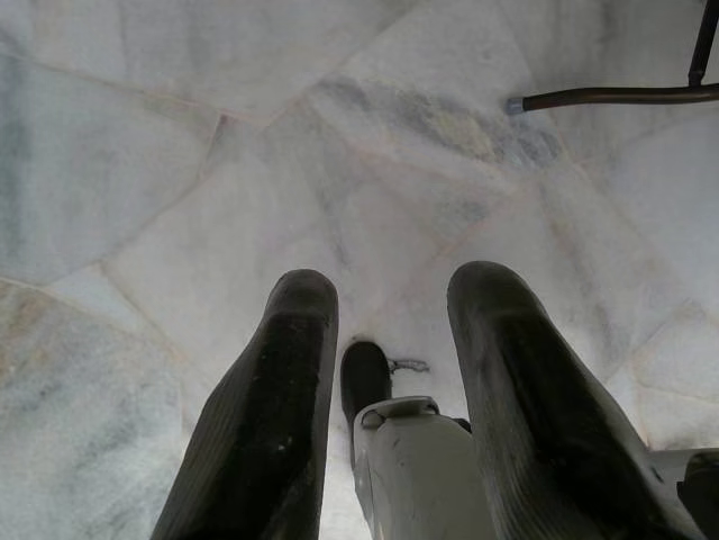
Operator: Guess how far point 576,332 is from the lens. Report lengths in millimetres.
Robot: 687mm.
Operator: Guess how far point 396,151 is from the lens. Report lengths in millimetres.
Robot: 687mm.
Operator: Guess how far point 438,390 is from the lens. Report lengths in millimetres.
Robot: 660mm.
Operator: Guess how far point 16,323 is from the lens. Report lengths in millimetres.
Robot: 625mm.
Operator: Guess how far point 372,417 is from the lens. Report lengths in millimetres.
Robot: 312mm.
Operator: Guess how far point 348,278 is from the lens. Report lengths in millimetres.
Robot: 666mm.
